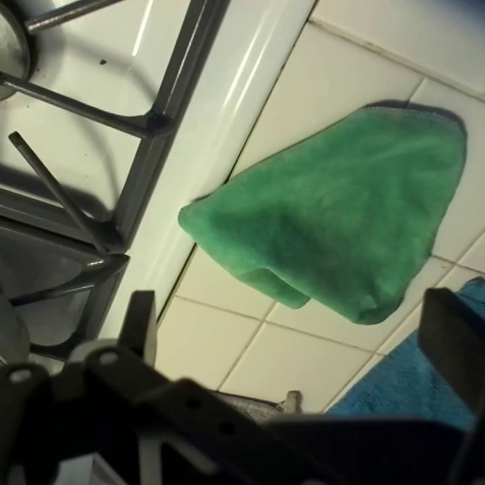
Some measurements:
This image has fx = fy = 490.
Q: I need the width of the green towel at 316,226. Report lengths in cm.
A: 16.9
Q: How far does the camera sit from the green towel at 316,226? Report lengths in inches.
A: 13.7
